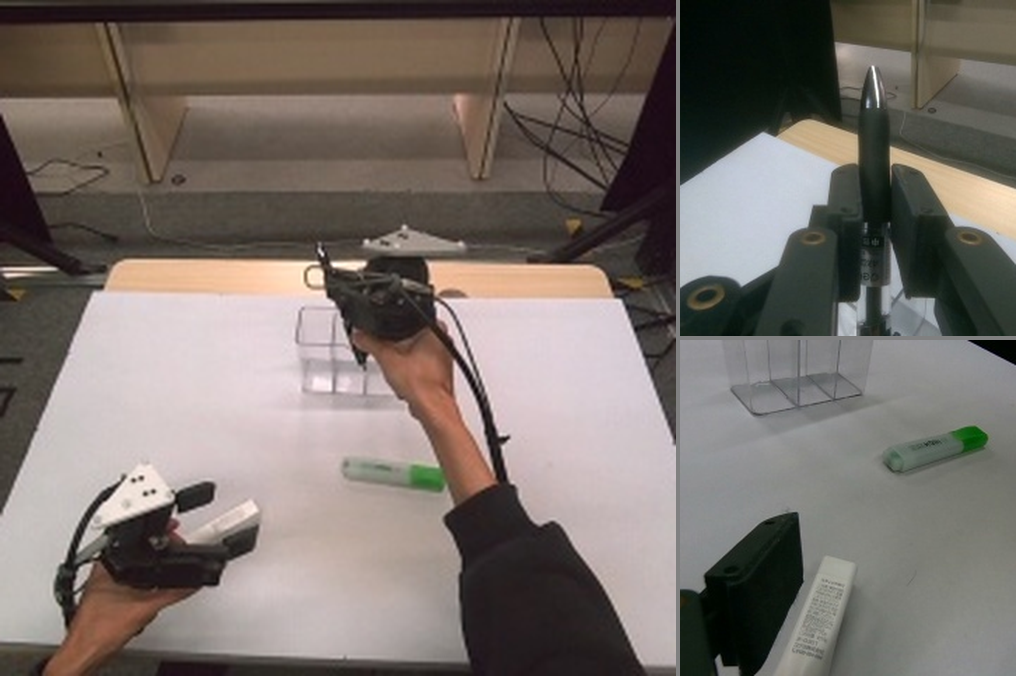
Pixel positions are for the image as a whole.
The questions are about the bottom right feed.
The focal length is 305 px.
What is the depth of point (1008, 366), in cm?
52.8
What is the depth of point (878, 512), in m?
0.221
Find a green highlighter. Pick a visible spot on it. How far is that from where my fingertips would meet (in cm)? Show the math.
Where the fingertips would meet: at (914, 528), depth ~ 11.4 cm
Green highlighter: at (935, 446), depth ~ 27.3 cm
Ahead = object depth - fingertip depth = 27.3 - 11.4 = 15.9 cm
Right of the fingertips ~ 3.3 cm
Down from the fingertips ~ -6.2 cm
Total distance = sqrt(ahead**2 + right**2 + down**2) = sqrt(15.9**2 + 3.3**2 + (-6.2)**2) = 17.4 cm
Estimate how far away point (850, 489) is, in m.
0.233
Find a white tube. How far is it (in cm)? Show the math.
Position in the image: (817, 615)
Edges: (801, 613), (838, 629)
Size in the image = sqrt((838 - 801)**2 + (629 - 613)**2) = 40 px
Real size ~ 1.9 cm
Depth = focal length * real size / size in the image = 305 * 1.9 / 40 = 14.5 cm
